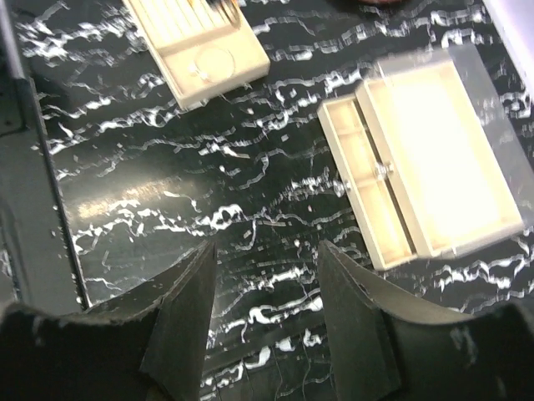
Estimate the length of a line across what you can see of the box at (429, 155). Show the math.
Actual size ≈ 23.3 cm
Edges: (393, 56), (466, 253)
Size in the image = √((466 - 393)² + (253 - 56)²) = 210 px
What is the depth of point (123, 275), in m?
0.39
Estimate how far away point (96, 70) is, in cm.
43.0
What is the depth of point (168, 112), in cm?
43.2
